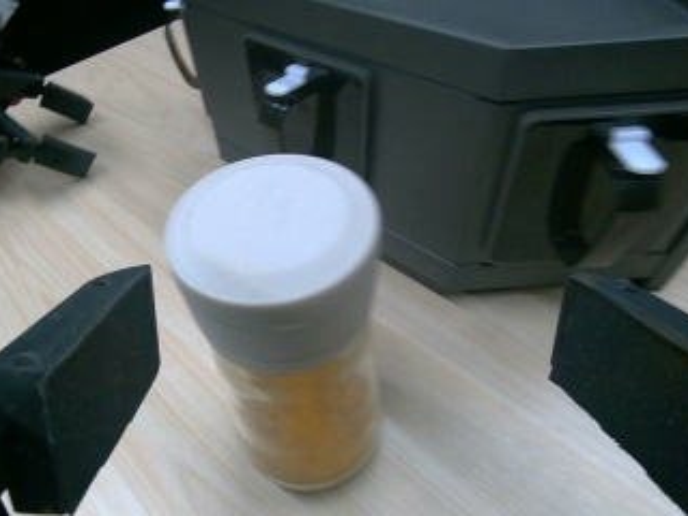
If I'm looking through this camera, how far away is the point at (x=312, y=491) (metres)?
The camera is 0.205 m from the point at (x=312, y=491).
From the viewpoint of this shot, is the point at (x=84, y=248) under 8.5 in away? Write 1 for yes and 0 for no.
0
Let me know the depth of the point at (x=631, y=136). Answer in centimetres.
18.5 cm or so.
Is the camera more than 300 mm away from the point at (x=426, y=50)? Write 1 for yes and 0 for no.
0
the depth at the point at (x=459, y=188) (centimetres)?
About 21.9 cm.
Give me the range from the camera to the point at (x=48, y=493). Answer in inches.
It's roughly 2.4 in from the lens.
